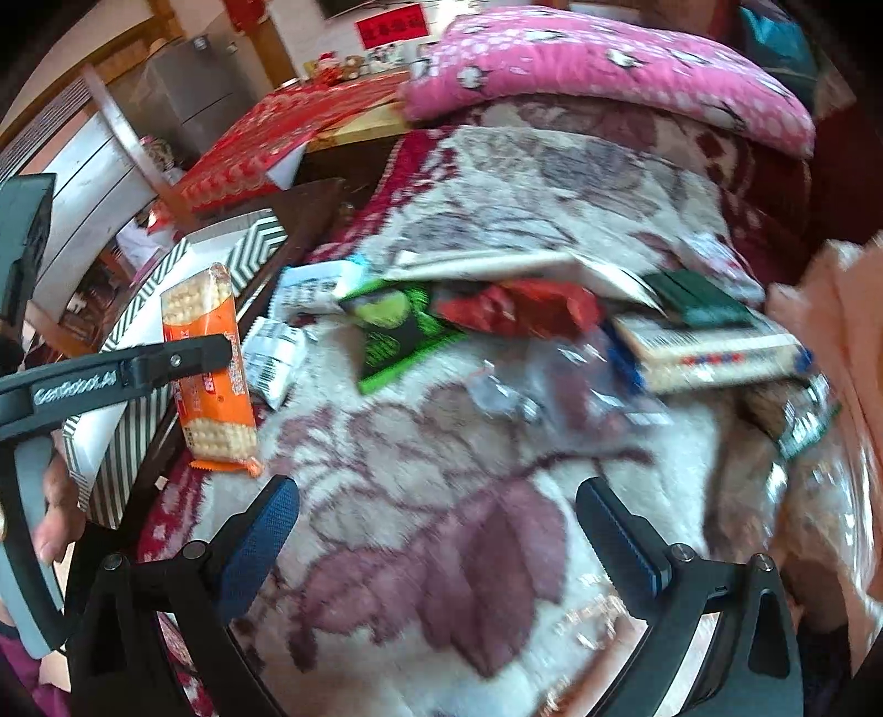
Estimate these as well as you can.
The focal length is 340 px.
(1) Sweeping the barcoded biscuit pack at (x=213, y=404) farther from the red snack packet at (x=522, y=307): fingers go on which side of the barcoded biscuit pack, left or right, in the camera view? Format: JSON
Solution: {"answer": "right"}
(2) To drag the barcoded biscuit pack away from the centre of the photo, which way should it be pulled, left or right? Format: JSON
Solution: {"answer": "left"}
